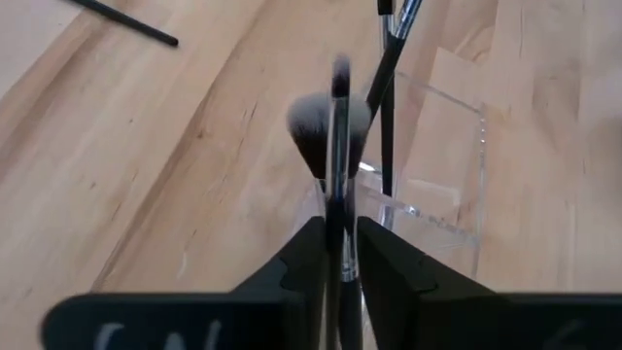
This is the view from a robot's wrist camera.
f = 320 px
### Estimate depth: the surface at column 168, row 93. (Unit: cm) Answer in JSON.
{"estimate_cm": 18.9}

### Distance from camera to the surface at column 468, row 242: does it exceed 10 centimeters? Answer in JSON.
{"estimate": true}

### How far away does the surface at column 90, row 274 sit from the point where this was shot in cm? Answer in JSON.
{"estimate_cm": 15.2}

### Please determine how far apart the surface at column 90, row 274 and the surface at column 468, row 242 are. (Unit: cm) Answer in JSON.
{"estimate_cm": 21.8}

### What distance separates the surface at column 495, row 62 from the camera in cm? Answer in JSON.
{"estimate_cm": 26.3}

